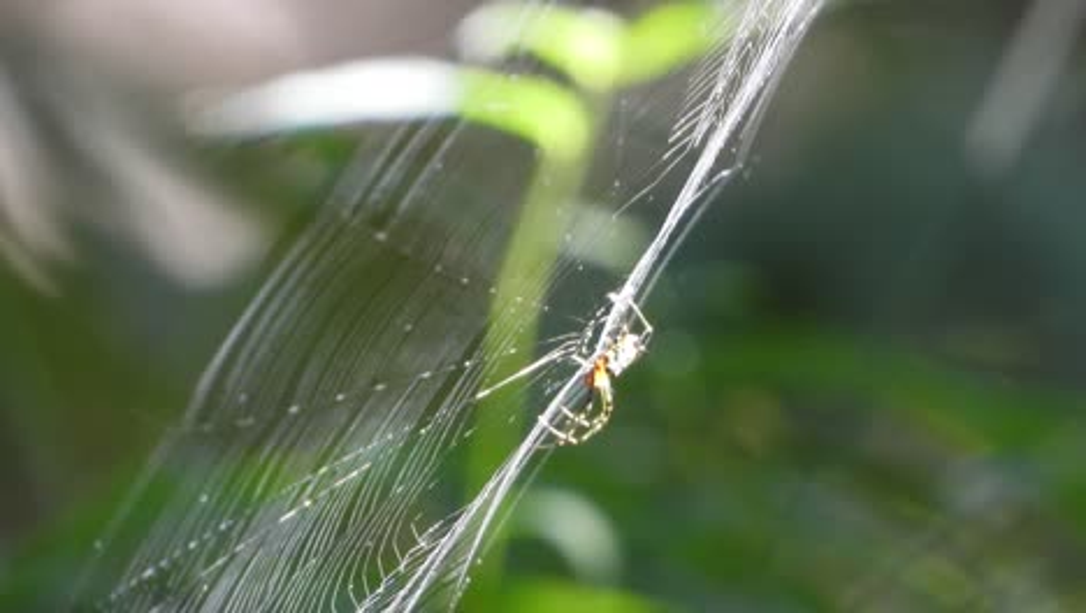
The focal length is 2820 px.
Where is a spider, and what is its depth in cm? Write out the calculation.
Position in the image: (602, 381)
Opposite edges: (565, 444), (643, 314)
Apparent size = √((643 - 565)² + (444 - 314)²) = 152 px
True size ≈ 1.5 cm
Distance = focal length · true size / apparent size = 2820 · 1.5 / 152 = 27.8 cm
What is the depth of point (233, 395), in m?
0.336
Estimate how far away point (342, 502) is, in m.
0.266
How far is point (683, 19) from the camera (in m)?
0.322
